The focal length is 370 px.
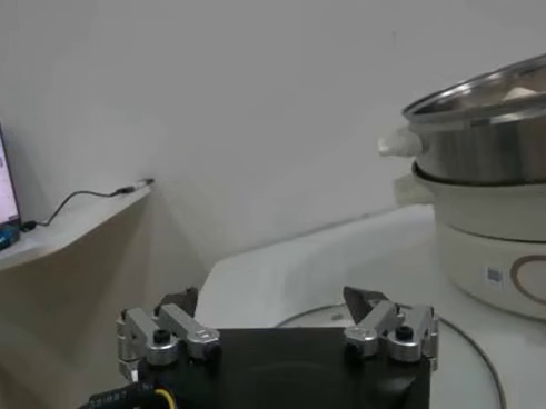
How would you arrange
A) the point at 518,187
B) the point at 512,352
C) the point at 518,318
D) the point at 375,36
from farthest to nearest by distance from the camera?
1. the point at 375,36
2. the point at 518,318
3. the point at 512,352
4. the point at 518,187

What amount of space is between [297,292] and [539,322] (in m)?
0.301

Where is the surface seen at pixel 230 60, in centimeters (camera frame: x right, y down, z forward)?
(-8.2, -27.7, 70.0)

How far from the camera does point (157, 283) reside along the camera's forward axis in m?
0.853

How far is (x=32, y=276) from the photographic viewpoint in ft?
2.852

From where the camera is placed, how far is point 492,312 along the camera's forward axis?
1.299 ft

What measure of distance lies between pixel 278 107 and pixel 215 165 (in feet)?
0.575

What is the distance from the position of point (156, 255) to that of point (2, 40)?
548 millimetres

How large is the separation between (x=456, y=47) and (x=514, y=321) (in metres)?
0.502

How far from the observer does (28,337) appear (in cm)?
92.5

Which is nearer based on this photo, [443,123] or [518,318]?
[443,123]

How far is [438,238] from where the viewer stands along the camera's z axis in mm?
456

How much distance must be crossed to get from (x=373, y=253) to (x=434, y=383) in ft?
0.948

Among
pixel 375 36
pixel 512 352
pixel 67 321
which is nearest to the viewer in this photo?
pixel 512 352

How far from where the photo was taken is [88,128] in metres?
0.756

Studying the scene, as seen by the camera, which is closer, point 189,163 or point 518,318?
point 518,318

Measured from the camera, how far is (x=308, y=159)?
74.6 cm

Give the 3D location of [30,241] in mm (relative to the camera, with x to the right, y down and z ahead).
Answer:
(-371, 57, 534)

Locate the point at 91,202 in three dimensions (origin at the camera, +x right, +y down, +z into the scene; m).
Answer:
(-0.373, -0.004, 0.729)

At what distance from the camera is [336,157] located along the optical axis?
741mm

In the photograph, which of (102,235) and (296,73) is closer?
(296,73)

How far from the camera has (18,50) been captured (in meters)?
0.719

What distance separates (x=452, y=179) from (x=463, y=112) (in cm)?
7.1
